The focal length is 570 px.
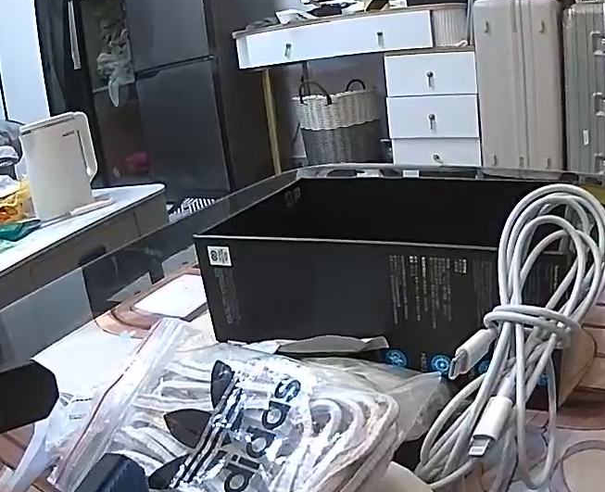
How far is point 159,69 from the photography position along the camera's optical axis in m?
2.510

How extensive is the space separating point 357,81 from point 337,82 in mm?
92

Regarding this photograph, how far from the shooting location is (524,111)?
1.824 m

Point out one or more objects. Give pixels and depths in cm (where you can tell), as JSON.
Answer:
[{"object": "coiled white cable", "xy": [533, 339]}, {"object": "open black box", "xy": [357, 265], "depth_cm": 24.3}, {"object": "kettle", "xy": [60, 163], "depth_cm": 118.6}]

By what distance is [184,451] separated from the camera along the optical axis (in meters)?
0.158

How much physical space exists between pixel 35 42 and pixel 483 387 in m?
3.436

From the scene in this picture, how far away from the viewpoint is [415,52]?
1.967 meters

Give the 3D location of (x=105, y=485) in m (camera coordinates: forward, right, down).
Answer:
(0.091, -0.037, 0.041)

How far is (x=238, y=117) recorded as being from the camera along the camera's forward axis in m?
2.476

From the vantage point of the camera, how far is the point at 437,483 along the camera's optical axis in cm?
16.6

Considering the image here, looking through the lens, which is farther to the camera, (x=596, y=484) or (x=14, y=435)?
(x=14, y=435)

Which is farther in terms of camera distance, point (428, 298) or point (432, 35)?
point (432, 35)

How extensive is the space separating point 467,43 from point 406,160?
50.9 centimetres

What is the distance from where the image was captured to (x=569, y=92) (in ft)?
5.657

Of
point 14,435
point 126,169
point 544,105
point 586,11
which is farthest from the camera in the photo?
point 126,169

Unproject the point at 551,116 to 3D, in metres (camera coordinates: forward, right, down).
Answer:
(1.784, 0.836, -0.462)

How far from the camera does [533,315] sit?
7.13 inches

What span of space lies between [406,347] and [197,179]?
244.5 cm
